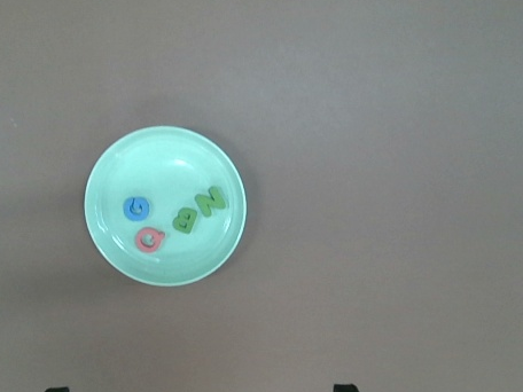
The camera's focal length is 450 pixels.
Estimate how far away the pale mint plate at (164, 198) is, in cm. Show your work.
Actual size ~ 19.8 cm
Opposite edges: (85, 206), (246, 206)
Apparent size = 246 - 85 = 161 px
Distance from the camera = focal length * actual size / apparent size = 450 * 19.8 / 161 = 55.3 cm
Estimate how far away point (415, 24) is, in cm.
53.6
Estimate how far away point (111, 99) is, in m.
0.54
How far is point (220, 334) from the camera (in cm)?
61.0
